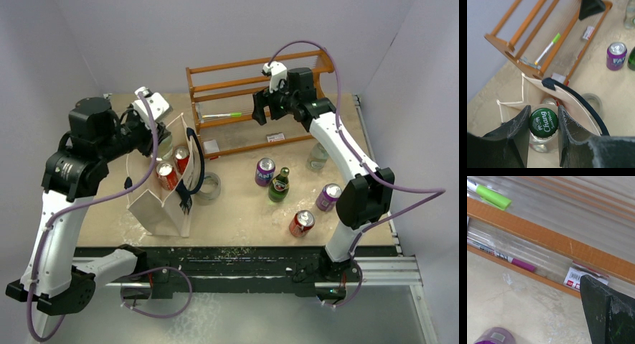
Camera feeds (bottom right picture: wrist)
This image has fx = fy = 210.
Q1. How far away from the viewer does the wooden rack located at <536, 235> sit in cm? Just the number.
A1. 23.2

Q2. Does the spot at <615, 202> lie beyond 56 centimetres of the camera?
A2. nope

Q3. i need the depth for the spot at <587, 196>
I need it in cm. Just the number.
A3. 40.6

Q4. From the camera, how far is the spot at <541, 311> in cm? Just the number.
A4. 38.2

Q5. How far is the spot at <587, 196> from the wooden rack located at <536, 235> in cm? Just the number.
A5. 21.4

